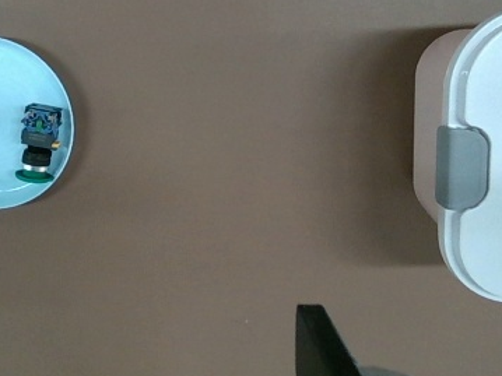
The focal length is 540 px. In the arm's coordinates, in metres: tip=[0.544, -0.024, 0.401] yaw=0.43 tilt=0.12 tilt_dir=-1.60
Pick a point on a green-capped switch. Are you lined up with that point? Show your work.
Green-capped switch: at (41, 143)
Going straight down, the gripper lands at: (184, 95)
Offset right in the picture ~ -0.146 m
Offset up in the picture ~ -0.042 m
Picture right, in the arm's axes = (cos(yaw), sin(yaw)) = (cos(0.43), sin(0.43)) = (0.909, 0.417)
Picture up, in the arm's axes = (-sin(yaw), cos(yaw)) = (-0.417, 0.909)
Move = offset right * picture right + offset up * picture up = -0.146 * (0.909, 0.417) + (-0.042) * (-0.417, 0.909) = (-0.115, -0.099) m
Goal = tip + move = (0.544, -0.024) + (-0.115, -0.099) = (0.429, -0.123) m
Length of the move = sqrt((-0.115)**2 + (-0.099)**2) = 0.152 m
Lined up (within 0.02 m)? 0.152 >= 0.02, so no
